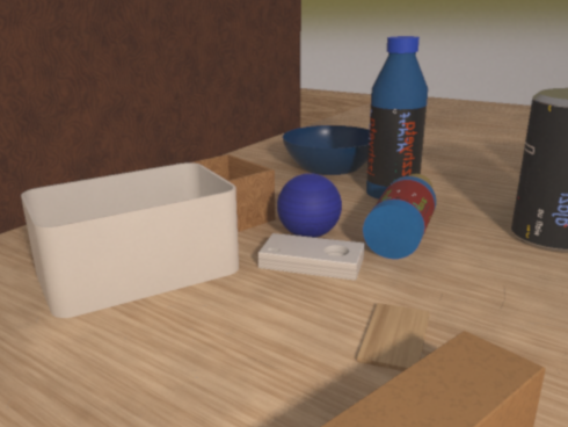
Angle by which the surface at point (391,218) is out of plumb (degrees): 0
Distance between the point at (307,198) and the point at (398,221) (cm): 7.5
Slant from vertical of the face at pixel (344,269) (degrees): 1
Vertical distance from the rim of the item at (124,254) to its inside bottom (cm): 6.6
